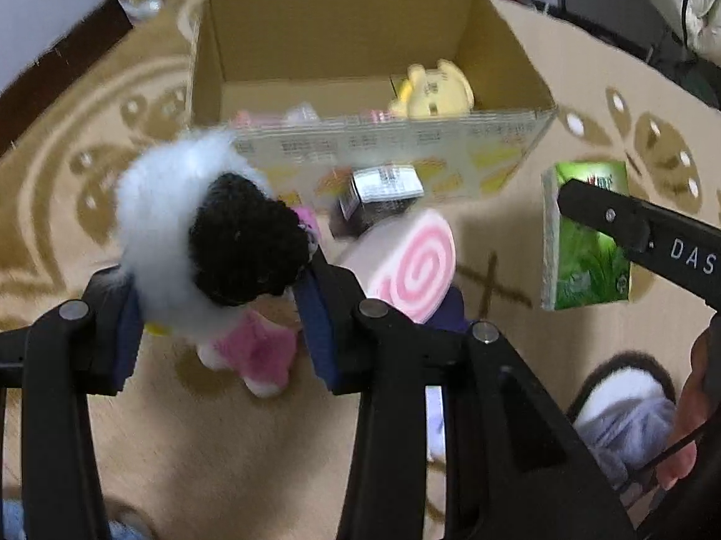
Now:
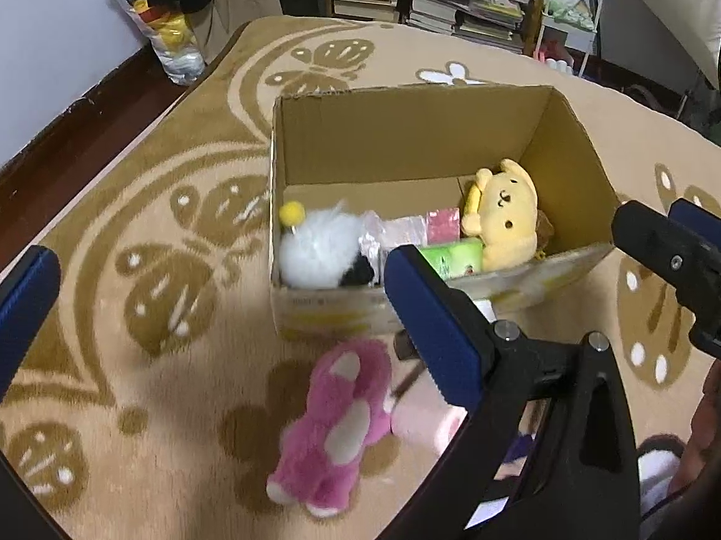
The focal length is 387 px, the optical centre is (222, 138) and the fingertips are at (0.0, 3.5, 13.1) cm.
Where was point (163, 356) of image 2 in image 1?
[110, 244]
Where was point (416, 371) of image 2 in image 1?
[349, 248]
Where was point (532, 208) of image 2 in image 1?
[462, 99]
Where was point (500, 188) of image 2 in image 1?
[429, 80]
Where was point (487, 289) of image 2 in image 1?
[403, 149]
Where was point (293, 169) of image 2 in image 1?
[227, 67]
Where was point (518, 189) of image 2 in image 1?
[448, 83]
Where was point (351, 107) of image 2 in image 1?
[275, 4]
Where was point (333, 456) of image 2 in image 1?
[265, 319]
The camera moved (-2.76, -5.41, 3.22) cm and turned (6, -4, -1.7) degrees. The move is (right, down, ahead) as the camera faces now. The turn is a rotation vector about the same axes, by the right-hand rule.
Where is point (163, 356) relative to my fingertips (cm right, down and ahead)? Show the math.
Same point in image 1: (110, 244)
Lens distortion: too large to triangulate
Estimated depth ≈ 25.8 cm
Right of the camera ≈ -4.5 cm
Down from the camera ≈ 16.7 cm
Offset = (right, down, depth) − fingertips = (-4.5, 16.7, 25.8) − (0.0, 3.5, 13.1) = (-4.5, 13.2, 12.7) cm
Between the fingers? no
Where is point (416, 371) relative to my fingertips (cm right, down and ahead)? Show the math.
Same point in image 1: (349, 248)
Lens distortion: too large to triangulate
Estimated depth ≈ 20.7 cm
Right of the camera ≈ 13.4 cm
Down from the camera ≈ 16.2 cm
Offset = (right, down, depth) − fingertips = (13.4, 16.2, 20.7) − (0.0, 3.5, 13.1) = (13.4, 12.7, 7.6) cm
Between the fingers? no
